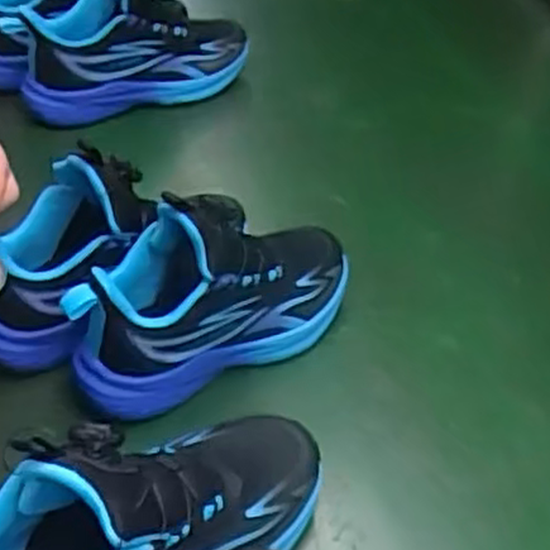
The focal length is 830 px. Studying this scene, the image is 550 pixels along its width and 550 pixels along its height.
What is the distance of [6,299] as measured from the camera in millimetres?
564

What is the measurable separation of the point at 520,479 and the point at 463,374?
0.09m

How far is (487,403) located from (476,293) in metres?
0.11

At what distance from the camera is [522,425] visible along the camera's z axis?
0.61 metres

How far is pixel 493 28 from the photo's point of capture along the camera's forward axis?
1.17 metres

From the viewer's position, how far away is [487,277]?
0.71 meters

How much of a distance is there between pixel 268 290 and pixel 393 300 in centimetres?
13.2

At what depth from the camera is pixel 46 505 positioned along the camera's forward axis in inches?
17.12

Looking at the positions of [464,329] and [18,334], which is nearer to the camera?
[18,334]

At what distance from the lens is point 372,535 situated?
0.53m

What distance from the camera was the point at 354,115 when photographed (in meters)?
0.85

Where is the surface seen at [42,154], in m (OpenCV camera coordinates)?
(-0.244, -0.126, 0.853)

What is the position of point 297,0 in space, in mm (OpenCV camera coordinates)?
(35, -415, 1224)

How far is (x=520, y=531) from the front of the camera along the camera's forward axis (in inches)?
21.48

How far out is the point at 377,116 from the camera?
850 mm

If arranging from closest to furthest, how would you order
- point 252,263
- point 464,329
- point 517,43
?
point 252,263, point 464,329, point 517,43

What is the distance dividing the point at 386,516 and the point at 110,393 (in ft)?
0.64

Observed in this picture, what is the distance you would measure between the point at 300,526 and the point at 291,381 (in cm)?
13.3

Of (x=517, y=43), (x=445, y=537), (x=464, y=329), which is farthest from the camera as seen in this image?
(x=517, y=43)

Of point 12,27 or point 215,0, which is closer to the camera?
point 12,27

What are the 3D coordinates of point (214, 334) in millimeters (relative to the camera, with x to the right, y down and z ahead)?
(-42, 40, 570)

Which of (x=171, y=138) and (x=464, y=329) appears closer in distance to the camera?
(x=464, y=329)

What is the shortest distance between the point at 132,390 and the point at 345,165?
0.34 meters
